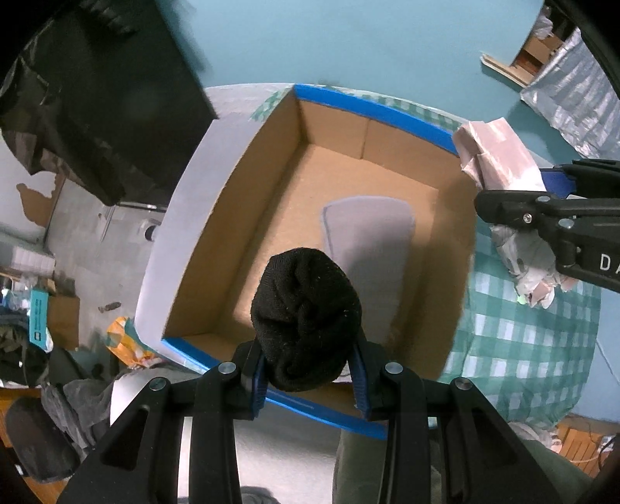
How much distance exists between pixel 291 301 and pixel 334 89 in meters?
0.89

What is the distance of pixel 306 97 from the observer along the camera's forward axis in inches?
9.29

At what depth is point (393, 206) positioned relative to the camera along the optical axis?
9.89 inches

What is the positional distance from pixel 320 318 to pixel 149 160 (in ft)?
2.75

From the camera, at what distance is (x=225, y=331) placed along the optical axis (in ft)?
0.90

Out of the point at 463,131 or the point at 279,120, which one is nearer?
the point at 463,131

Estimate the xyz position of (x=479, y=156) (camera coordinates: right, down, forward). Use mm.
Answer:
(90, -55, 92)

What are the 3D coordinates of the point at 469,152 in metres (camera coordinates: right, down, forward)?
(0.090, -0.061, 0.101)

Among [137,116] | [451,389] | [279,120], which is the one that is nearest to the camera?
[451,389]

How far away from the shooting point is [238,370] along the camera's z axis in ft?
0.25

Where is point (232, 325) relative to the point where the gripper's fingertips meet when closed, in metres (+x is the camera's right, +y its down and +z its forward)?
(-0.093, 0.044, 0.146)

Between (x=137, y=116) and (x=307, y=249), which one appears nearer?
(x=307, y=249)

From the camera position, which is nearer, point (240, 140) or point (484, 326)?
point (484, 326)

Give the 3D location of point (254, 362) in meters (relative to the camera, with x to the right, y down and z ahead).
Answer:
(-0.020, 0.038, 0.082)

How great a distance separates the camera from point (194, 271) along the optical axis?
0.20 metres

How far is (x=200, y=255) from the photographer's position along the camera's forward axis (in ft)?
0.65

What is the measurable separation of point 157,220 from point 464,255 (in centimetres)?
133.7

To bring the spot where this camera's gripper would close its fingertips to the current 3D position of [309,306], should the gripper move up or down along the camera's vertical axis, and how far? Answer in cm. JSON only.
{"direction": "up", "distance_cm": 1.7}

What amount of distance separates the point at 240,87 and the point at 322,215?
2.811 feet

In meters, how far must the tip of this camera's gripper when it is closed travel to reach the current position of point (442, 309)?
0.14

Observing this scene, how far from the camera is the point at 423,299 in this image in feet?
0.79

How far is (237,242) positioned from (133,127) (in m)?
0.64

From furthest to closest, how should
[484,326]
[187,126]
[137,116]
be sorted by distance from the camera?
1. [187,126]
2. [137,116]
3. [484,326]

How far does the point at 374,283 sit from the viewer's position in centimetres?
22.2

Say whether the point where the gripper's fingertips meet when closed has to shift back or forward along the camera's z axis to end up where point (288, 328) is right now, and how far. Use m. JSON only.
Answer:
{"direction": "back", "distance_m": 0.041}

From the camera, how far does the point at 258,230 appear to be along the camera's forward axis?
11.81 inches

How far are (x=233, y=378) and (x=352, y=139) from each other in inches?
12.00
